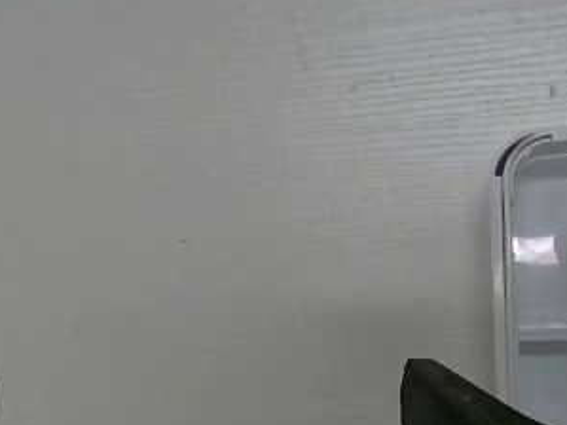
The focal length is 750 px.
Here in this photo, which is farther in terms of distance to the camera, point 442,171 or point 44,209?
point 44,209

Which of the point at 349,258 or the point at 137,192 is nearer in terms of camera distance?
the point at 349,258

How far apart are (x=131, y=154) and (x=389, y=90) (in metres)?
0.14

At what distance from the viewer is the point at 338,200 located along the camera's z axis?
14.82 inches

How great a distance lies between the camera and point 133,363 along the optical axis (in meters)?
0.40

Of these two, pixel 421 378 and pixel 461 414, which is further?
pixel 421 378

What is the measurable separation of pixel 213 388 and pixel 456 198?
0.508 ft

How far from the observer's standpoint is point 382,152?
1.225 ft

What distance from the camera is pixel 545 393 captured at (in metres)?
0.34

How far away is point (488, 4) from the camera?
36.7 centimetres

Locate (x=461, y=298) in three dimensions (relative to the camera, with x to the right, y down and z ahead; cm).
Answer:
(8.4, 4.1, 35.7)

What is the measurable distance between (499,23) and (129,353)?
248 millimetres

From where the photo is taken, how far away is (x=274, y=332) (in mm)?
379

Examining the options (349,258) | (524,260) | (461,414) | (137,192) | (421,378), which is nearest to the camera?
(461,414)

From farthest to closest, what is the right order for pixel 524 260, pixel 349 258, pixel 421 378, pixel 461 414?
pixel 349 258 → pixel 524 260 → pixel 421 378 → pixel 461 414

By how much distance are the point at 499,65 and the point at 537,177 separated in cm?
5.7

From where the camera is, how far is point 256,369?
1.245ft

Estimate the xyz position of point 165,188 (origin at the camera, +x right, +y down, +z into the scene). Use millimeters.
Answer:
(-63, -12, 400)

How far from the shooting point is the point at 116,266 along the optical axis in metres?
0.40

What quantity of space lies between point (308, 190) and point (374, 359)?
0.296ft

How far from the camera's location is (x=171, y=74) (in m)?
0.41

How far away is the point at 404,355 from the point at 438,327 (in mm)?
21

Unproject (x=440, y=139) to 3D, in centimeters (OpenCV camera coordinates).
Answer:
(7.4, -3.4, 36.7)
